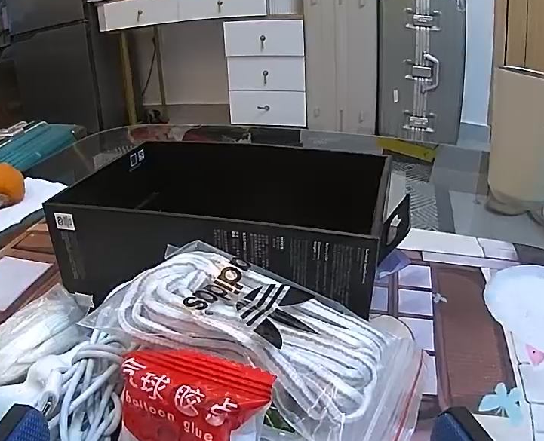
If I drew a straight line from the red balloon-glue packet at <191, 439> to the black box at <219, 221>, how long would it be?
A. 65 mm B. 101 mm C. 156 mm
B. 101 mm
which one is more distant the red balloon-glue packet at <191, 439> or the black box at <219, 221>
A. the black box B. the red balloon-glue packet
A. the black box
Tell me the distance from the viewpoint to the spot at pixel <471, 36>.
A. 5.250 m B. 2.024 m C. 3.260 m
B. 2.024 m
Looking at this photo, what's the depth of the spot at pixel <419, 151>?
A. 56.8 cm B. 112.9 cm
A. 56.8 cm
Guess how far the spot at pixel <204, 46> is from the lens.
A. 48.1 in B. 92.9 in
B. 92.9 in
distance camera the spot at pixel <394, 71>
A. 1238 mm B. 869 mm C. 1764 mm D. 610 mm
C. 1764 mm
